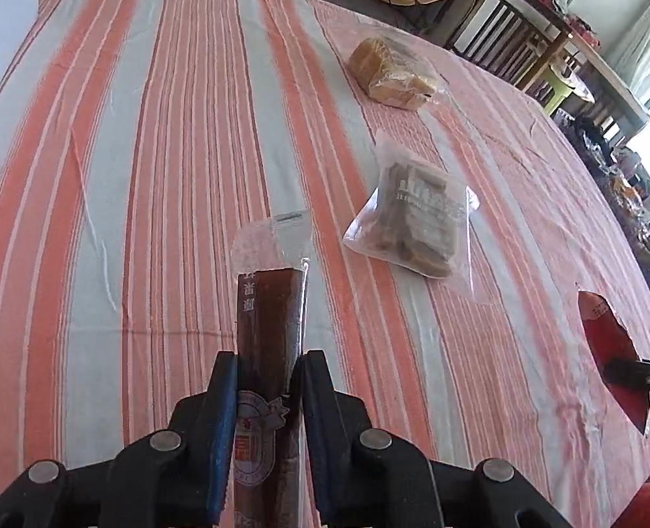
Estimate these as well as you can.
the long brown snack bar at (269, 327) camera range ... 11 cm
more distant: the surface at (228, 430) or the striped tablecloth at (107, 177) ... the striped tablecloth at (107, 177)
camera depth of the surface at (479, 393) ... 24 cm
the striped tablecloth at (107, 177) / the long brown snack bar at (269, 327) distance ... 15 cm
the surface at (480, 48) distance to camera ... 200 cm
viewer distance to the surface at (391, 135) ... 35 cm
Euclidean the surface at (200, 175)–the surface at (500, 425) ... 25 cm
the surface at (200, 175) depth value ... 23 cm
